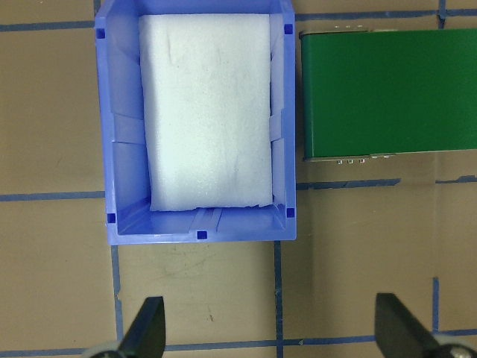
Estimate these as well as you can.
The three-part move needed to put the fingertips on the white foam @ <206, 61> is 6.1 cm left, 18.0 cm up and 32.0 cm forward.
Seen from the wrist camera, the blue bin @ <131, 224> is offset from the fingertips by 14.2 cm left.
From where the picture was taken, the blue bin @ <131, 224> is about 40.5 cm away.
